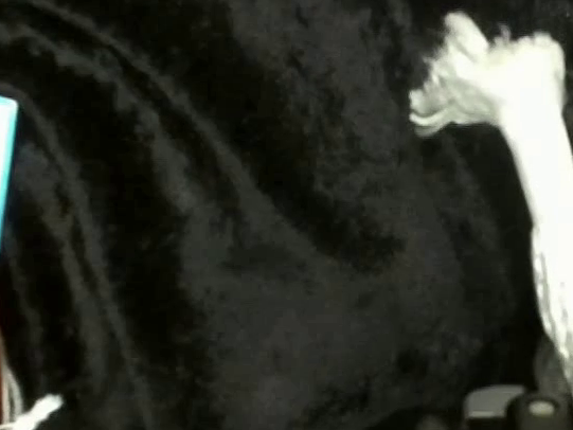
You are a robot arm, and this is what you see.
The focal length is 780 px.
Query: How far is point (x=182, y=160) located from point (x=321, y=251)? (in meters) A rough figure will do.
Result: 0.04 meters
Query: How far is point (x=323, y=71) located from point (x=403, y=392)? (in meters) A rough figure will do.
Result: 0.08 meters
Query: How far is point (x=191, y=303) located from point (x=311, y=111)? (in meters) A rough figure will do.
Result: 0.06 meters
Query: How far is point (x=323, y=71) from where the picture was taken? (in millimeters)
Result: 193 millimeters
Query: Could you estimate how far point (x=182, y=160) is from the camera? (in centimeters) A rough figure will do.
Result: 20 centimeters
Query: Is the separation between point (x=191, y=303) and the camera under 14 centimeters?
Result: no
